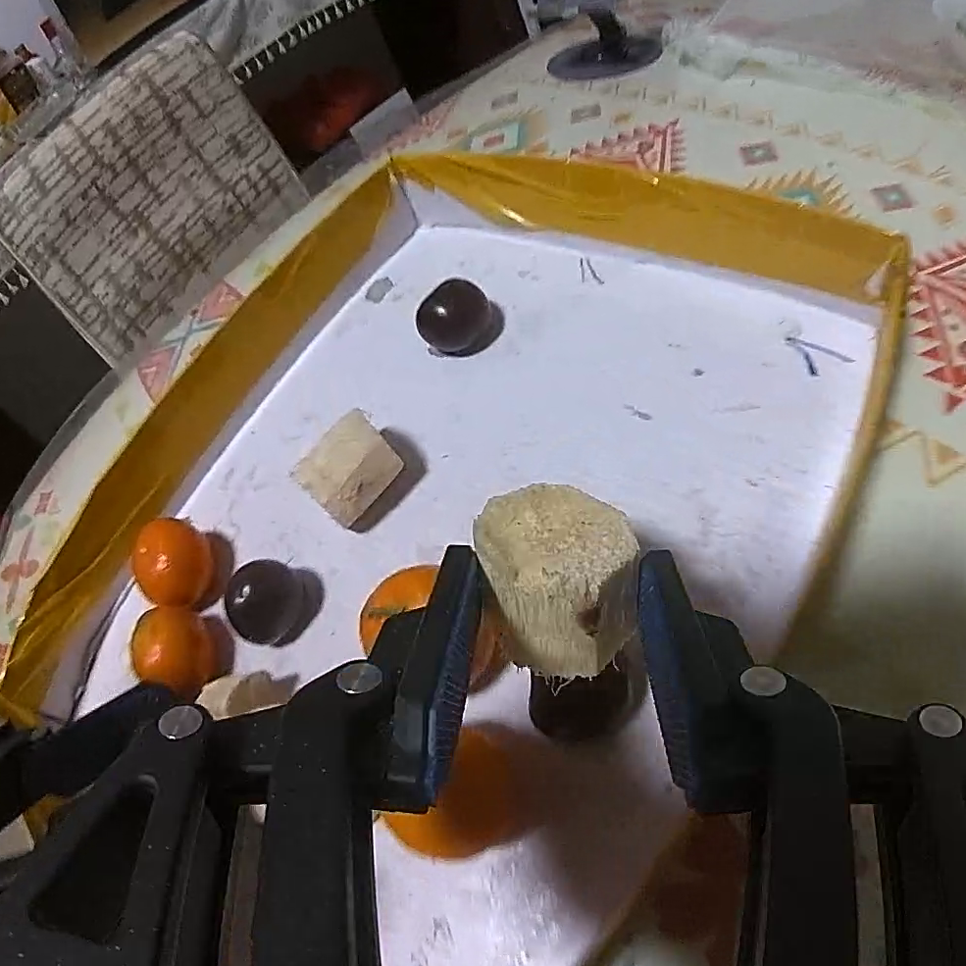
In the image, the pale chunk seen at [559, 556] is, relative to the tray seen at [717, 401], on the left.
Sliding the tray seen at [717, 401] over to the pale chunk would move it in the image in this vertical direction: down.
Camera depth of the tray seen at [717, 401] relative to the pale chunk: farther.
